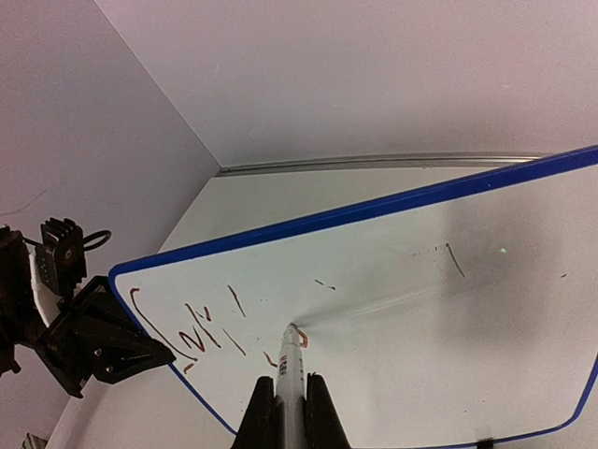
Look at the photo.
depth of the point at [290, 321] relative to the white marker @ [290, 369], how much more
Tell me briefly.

Approximately 56 millimeters.

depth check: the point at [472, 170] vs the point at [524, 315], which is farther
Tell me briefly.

The point at [472, 170], I'd say.

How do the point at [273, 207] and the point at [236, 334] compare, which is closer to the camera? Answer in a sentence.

It looks like the point at [236, 334] is nearer.

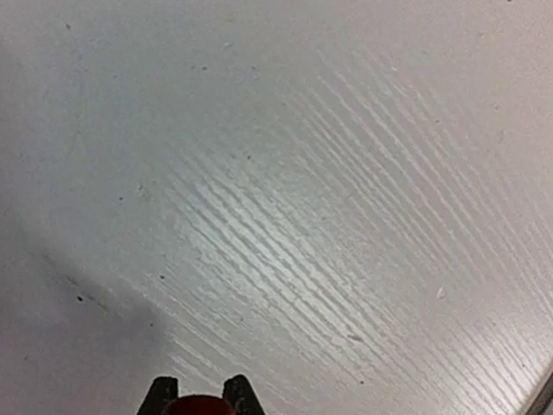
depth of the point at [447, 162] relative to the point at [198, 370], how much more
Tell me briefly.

Approximately 27 millimeters.

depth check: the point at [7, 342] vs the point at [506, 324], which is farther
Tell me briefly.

The point at [506, 324], I'd say.

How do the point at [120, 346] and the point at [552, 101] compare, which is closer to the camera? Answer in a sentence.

It looks like the point at [120, 346] is nearer.

